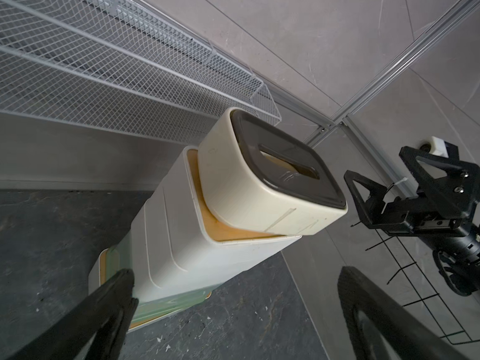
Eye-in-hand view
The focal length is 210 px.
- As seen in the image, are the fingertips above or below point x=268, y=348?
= above
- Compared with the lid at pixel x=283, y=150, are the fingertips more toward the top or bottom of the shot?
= bottom
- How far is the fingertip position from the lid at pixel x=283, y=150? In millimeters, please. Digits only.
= 186
